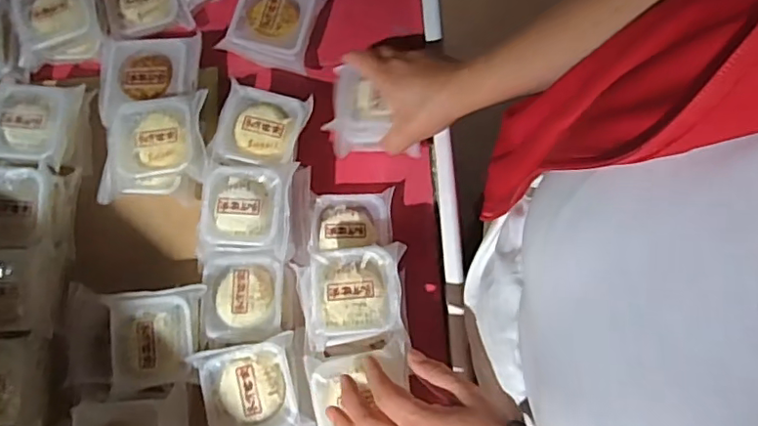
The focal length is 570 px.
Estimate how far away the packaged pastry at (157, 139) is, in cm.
58.7
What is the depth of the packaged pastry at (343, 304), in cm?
53.4
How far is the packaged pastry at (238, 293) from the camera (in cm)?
55.4
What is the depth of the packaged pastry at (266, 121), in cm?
60.1
